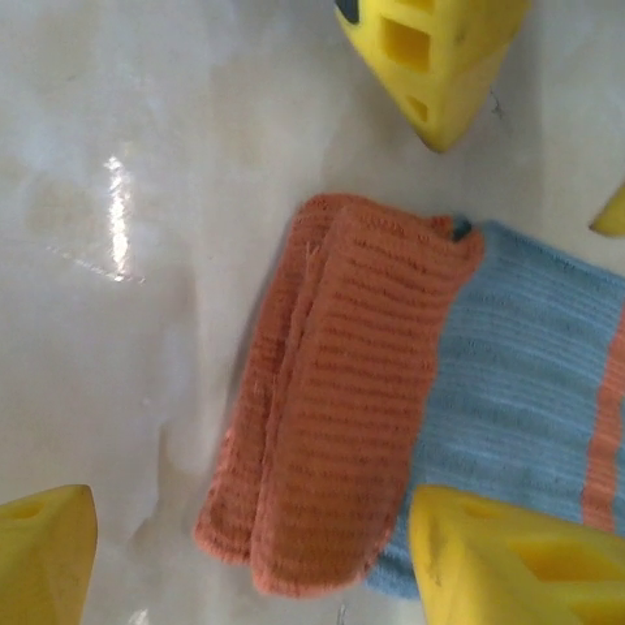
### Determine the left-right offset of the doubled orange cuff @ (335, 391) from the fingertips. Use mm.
17 mm to the right or so.

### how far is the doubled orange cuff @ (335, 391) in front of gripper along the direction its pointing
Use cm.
1.8 cm or so.

